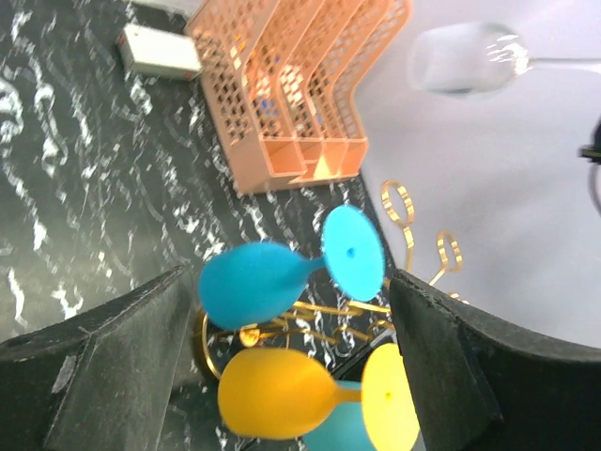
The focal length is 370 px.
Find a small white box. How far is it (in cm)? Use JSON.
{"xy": [153, 52], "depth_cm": 54.1}
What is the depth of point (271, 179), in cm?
59.3
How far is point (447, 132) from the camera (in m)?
0.816
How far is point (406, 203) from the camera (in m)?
0.906
